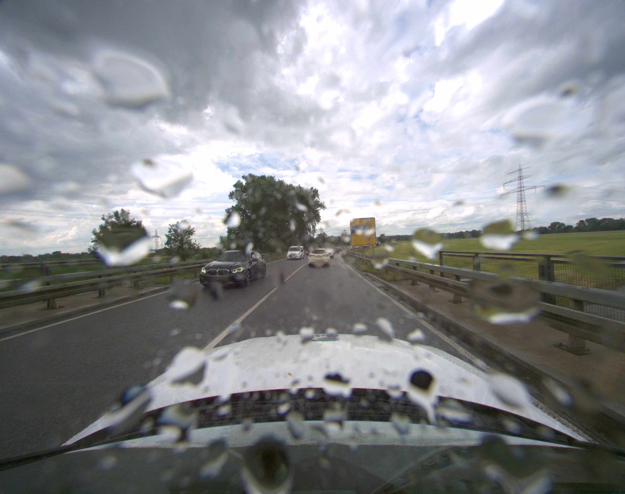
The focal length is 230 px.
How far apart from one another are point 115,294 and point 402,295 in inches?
363

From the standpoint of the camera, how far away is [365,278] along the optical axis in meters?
11.3

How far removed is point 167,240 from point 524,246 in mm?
104655

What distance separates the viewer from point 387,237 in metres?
37.7

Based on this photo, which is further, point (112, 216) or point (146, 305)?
point (112, 216)

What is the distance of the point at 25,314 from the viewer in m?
5.39

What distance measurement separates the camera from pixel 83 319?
17.3 feet

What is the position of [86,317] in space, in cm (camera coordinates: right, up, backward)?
(-527, -162, -536)

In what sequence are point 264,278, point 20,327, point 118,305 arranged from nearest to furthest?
1. point 20,327
2. point 118,305
3. point 264,278

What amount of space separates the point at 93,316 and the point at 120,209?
114 feet

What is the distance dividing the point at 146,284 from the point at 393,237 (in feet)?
111

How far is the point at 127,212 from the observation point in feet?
105

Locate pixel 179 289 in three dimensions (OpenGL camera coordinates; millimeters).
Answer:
(-5195, -1638, -8833)

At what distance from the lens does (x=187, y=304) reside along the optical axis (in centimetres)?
646

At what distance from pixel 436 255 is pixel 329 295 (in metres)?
66.7

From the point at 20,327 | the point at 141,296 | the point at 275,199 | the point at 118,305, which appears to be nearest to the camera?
the point at 20,327

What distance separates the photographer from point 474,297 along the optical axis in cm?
460

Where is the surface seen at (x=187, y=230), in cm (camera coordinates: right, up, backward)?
(-2418, 283, -4359)

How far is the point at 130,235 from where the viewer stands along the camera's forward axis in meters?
32.7

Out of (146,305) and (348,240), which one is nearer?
(146,305)

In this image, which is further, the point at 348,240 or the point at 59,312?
the point at 348,240

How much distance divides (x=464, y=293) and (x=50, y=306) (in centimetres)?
1017

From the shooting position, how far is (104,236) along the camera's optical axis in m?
30.6
